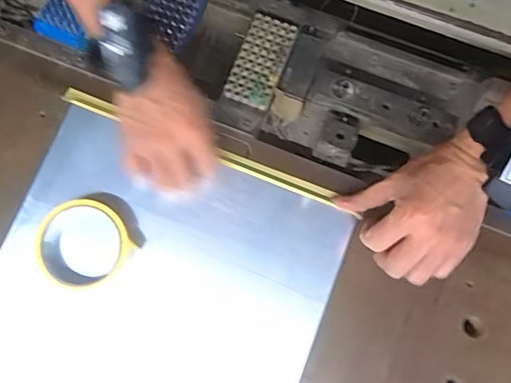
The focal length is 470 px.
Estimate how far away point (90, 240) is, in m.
0.463
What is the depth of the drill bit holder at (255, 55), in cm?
52.4
